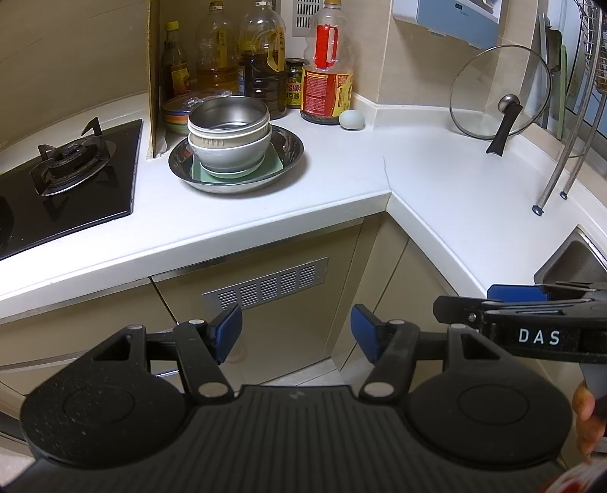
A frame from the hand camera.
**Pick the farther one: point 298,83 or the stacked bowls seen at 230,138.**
point 298,83

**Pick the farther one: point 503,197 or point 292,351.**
point 292,351

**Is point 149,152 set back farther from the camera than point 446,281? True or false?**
true

